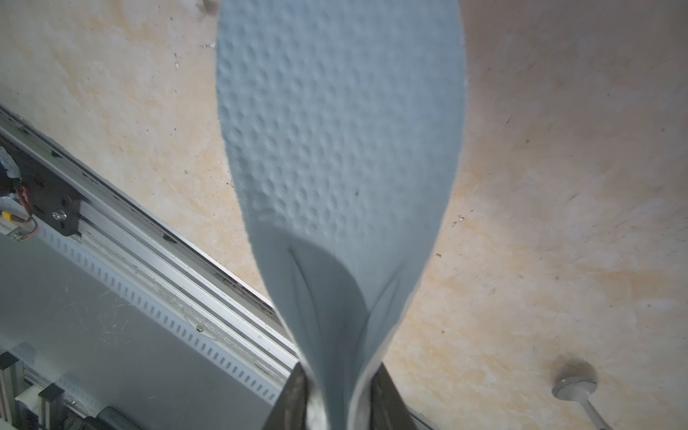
1. Please report the distance between the lens and the spot at column 104, row 185. Use metres.
about 0.287 meters
2. Distance of the spot at column 116, row 106 from the lens in metres?
about 0.249 meters
3. The spot at column 568, row 45 and the spot at column 152, row 316: which one is nearer to the camera?
the spot at column 568, row 45
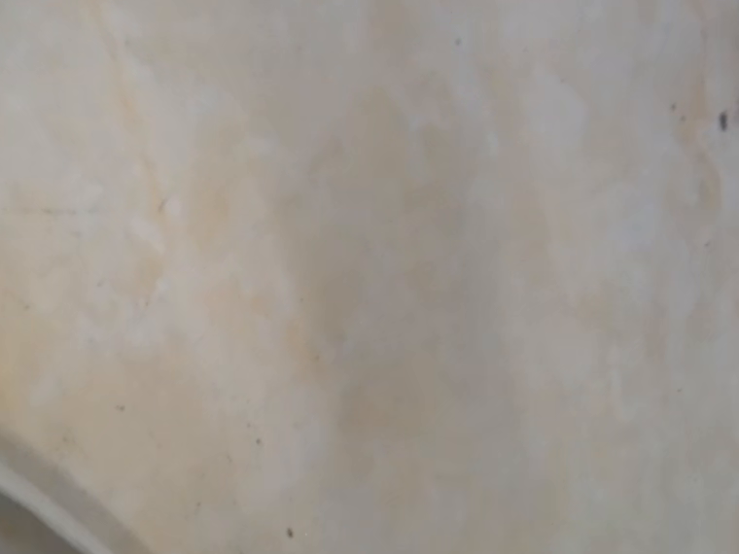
4. Please report the distance between the lens and the spot at column 269, row 47. Use metres.
about 0.143 meters
5. Distance of the spot at column 614, row 27 from the lens in metres?
about 0.220 meters
6. The spot at column 686, row 461 and the spot at column 73, row 105: which one is nearer to the camera?
the spot at column 73, row 105
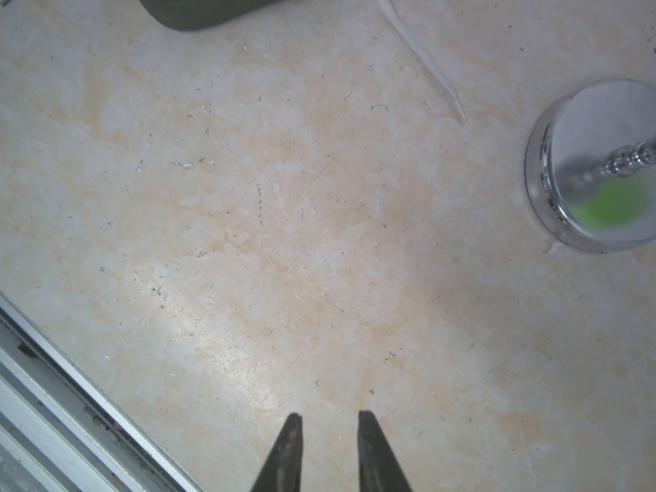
7. Please report the distance between the lens and the spot at column 17, row 141. Use metres.
about 0.258 meters
8. Distance of the spot at column 497, row 36 from the lens in metres?
about 0.269 meters
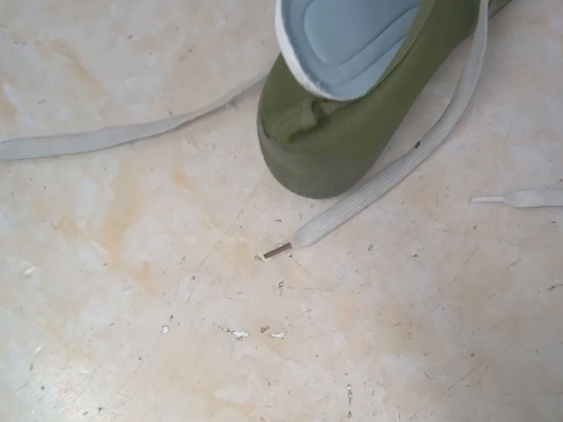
9. Please report the distance between the lens and the spot at column 490, row 84. Use metres.
about 0.282 meters
10. Distance of the spot at column 257, row 15 from the lens in metres?
about 0.309 meters
